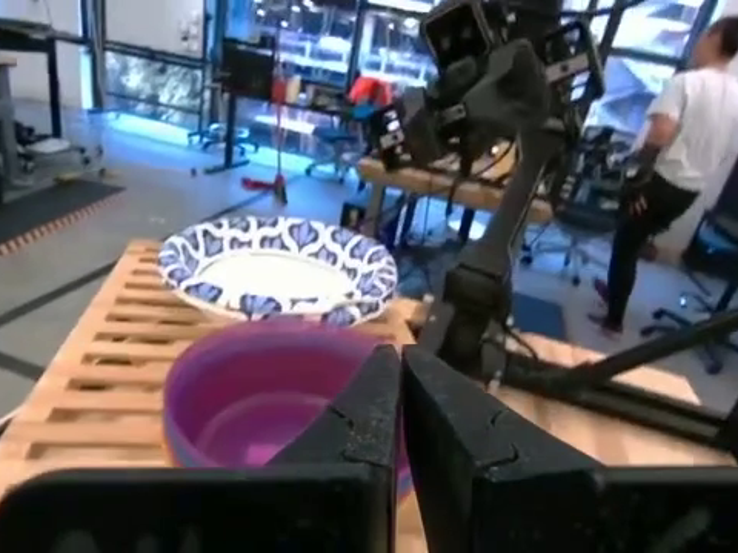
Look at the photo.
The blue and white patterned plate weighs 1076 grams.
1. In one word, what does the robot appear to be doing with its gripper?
Grasping
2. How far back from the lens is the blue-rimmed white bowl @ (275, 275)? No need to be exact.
0.5m
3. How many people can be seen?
Just one
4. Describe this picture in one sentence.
A black gripper is at the edge of a purple bowl on a slatted wooden surface, with a blue and white patterned plate behind it, another robot arm nearby and a large-windowed workspace in the background.
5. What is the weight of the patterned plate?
The patterned plate weighs 1076 grams.
